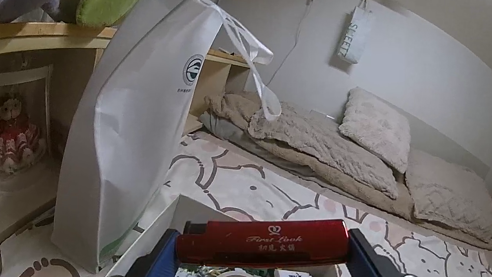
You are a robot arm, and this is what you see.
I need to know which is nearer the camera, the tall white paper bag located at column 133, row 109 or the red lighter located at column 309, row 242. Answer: the red lighter
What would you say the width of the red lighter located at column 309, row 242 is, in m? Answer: 0.021m
